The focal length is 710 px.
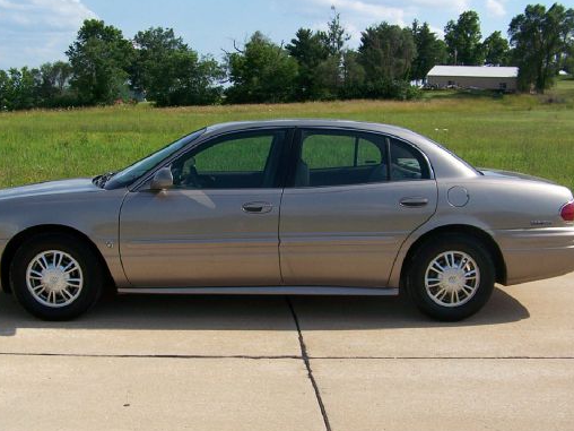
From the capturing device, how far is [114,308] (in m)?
5.84

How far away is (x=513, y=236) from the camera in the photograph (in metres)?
5.52

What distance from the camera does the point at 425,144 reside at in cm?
572

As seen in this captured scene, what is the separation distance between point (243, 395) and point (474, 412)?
4.28 feet

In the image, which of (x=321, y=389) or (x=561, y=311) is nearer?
(x=321, y=389)

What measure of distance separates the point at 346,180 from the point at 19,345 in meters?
2.71

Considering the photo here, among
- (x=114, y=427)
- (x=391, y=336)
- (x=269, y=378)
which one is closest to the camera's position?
(x=114, y=427)

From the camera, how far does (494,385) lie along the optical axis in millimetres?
4366

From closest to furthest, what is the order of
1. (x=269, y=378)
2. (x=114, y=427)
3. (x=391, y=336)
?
(x=114, y=427) < (x=269, y=378) < (x=391, y=336)

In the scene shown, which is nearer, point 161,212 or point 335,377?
point 335,377

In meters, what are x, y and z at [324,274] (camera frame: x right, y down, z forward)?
(0.29, 0.45, 5.47)

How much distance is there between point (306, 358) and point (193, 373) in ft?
2.61

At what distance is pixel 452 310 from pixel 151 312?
2393mm

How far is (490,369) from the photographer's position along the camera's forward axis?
183 inches

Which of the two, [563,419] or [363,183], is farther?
[363,183]

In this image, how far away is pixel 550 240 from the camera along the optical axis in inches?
219

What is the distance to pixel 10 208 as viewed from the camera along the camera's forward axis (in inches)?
213

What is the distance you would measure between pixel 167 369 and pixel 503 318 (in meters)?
2.82

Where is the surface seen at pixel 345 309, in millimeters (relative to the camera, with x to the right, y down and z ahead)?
(487, 787, 5967)

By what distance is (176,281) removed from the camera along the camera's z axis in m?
5.46

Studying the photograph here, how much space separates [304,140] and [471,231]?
1.48 meters

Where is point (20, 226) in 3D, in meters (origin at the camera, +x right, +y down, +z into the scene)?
(-2.03, 0.09, 5.33)

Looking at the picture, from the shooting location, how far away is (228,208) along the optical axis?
538cm
